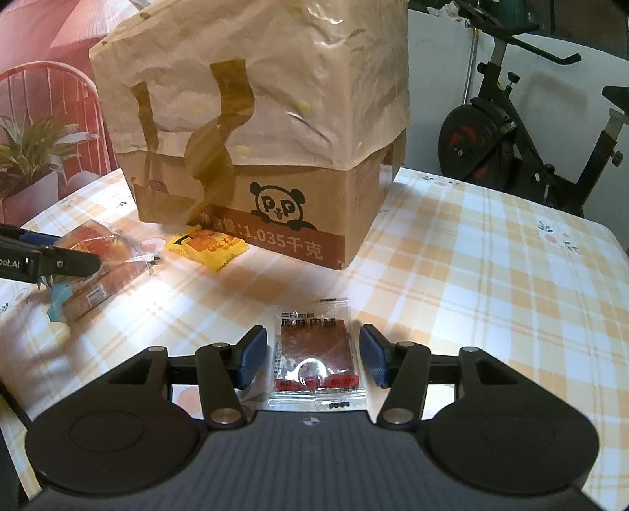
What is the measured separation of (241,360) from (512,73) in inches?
50.82

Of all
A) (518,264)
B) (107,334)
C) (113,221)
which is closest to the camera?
(107,334)

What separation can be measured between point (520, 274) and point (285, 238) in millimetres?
205

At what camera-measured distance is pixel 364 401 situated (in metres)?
0.135

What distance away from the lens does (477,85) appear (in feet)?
3.909

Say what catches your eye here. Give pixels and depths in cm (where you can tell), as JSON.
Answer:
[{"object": "potted plant", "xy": [28, 165]}, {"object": "red wire chair", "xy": [75, 98]}, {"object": "exercise bike", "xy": [511, 142], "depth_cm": 90.7}, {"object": "bench", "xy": [491, 252], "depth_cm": 23.7}, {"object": "flat jerky sachet", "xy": [315, 354], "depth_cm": 15.8}]

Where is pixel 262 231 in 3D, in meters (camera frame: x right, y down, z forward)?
(-0.040, -0.023, 0.234)

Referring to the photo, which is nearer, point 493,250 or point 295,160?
point 295,160

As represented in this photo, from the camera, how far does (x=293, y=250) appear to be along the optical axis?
0.231 meters

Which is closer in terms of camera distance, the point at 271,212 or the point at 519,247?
the point at 271,212

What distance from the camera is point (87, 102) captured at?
1.336ft

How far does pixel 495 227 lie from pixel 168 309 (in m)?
0.321

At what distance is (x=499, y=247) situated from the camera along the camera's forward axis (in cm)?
24.3

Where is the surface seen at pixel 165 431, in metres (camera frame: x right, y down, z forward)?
(-0.030, 0.035, 0.047)

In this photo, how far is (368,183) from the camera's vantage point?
8.56 inches

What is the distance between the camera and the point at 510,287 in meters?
0.198

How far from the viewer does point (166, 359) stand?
0.080m

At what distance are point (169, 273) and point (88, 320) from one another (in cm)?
8.2
